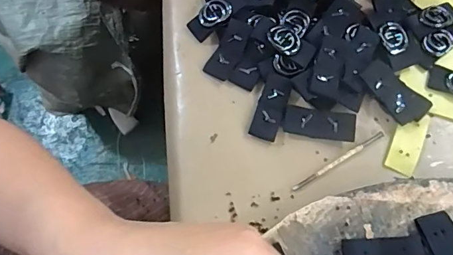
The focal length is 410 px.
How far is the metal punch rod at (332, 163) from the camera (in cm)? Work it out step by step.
Edge pixels: (292, 190), (384, 133)
Physical span ≈ 9.6 cm
Span in the image = √((384 - 292)² + (190 - 133)²) = 108 px
Depth = focal length × physical span / span in the image = 410 × 9.6 / 108 = 36.4 cm
